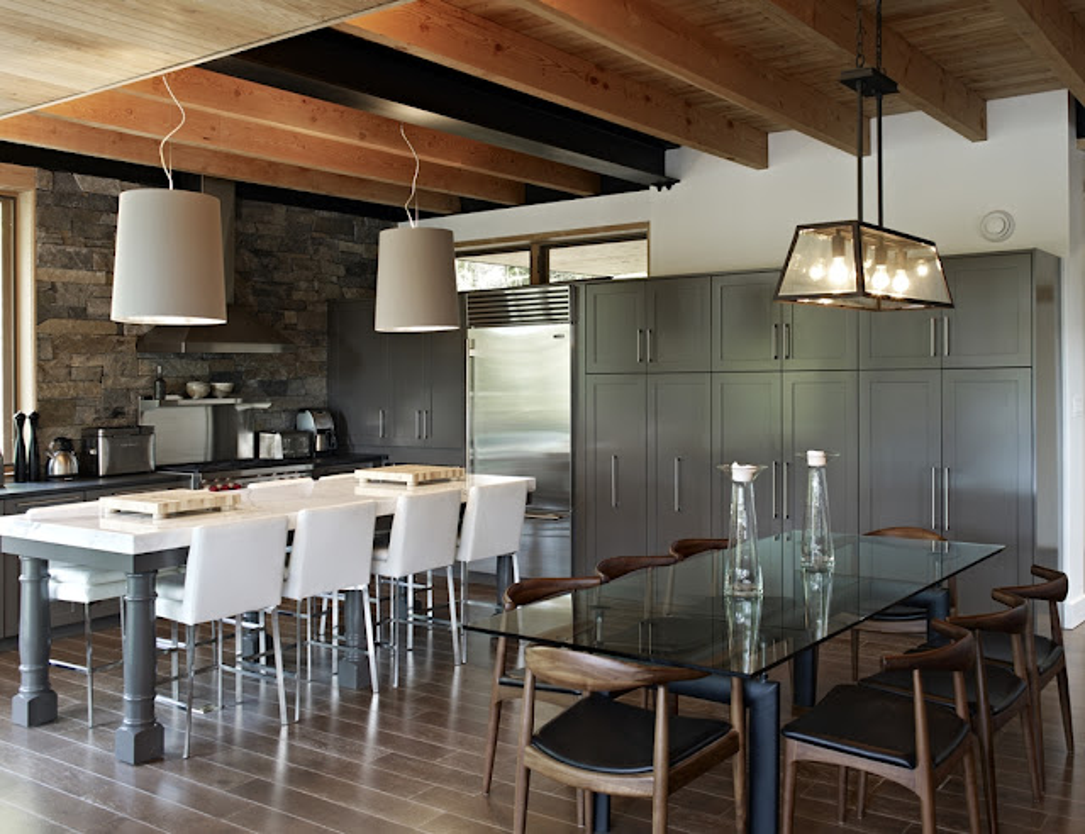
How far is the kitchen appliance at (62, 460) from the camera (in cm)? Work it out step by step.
Edge pixels: (62, 436), (62, 479)
Real size ≈ 25.4 cm
Size in pixels = 479 - 436 = 43 px
Focal length ≈ 1050 px
Depth = focal length * real size / size in pixels = 1050 * 25.4 / 43 = 620.2 cm
